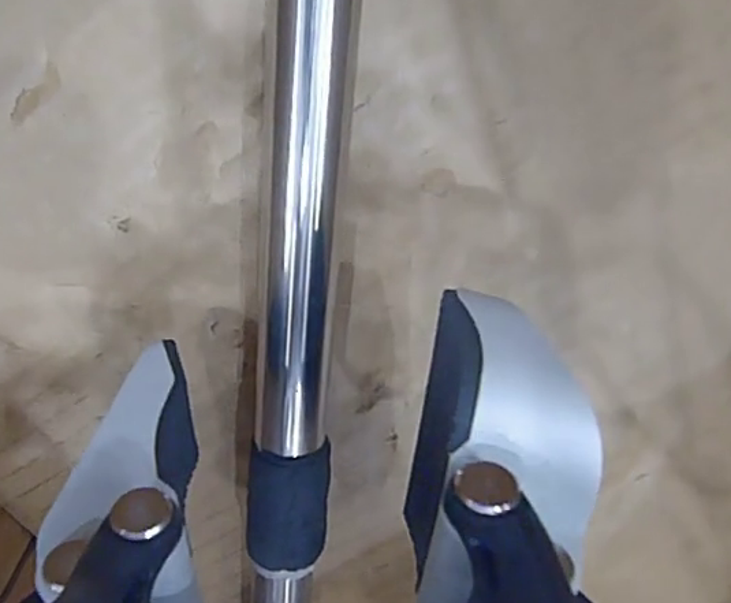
Depth of the shiny metal tube located at <308, 170> from the viewer? 127 millimeters.
which one is more distant point <190, 373> or point <328, 548> Point <328, 548>.
What depth would a depth sensor at the camera report for point <364, 14>? 127 millimeters.
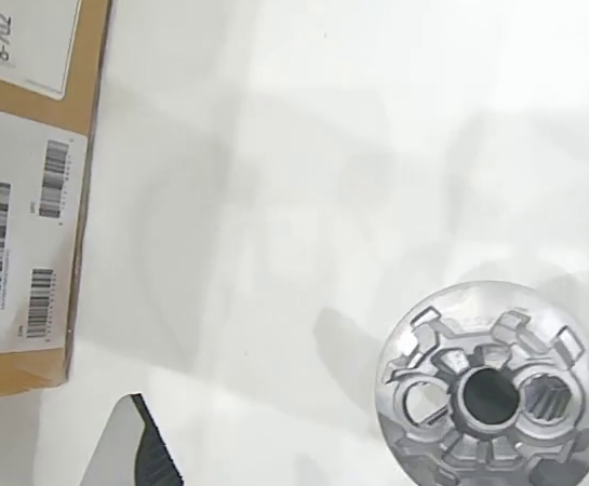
Depth of point <539, 388> from the viewer? 109 millimeters.
which one is more distant point <416, 383> or point <333, 186> Point <333, 186>.
What depth would a depth sensor at the camera report for point <154, 78>? 263 millimeters.
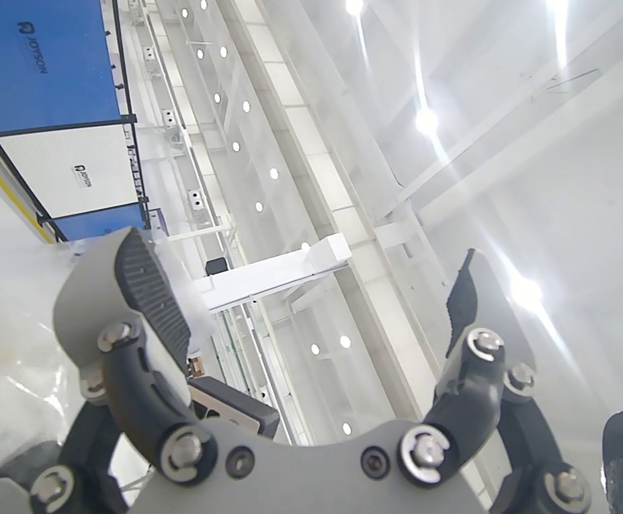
Depth of point <554, 221> from the viewer? 5162 millimeters.
which one is more distant point <124, 189> or point <421, 179> Point <421, 179>.
What depth would a depth sensor at the camera report for point <115, 222>? 3719 millimeters.
